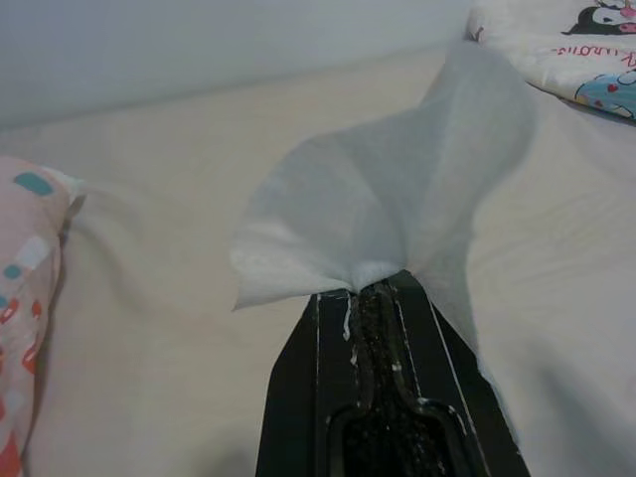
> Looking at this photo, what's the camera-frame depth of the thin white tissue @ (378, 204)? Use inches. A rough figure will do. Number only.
4
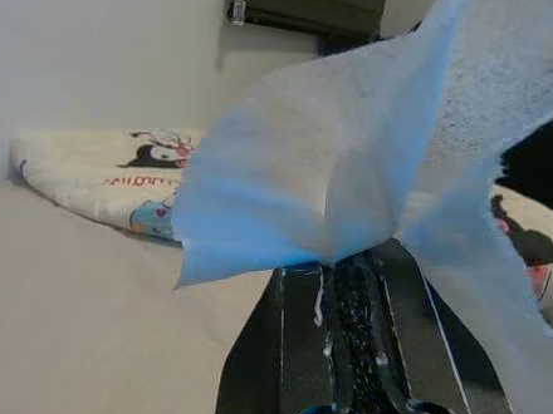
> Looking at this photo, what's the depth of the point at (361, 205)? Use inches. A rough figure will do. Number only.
3
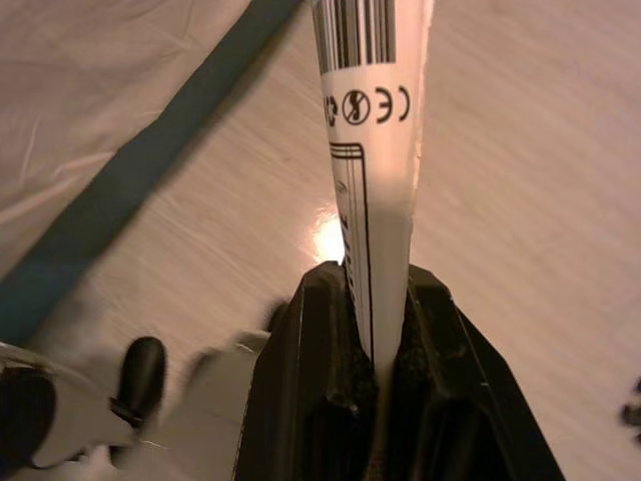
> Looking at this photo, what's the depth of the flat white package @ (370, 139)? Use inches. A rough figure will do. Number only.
2
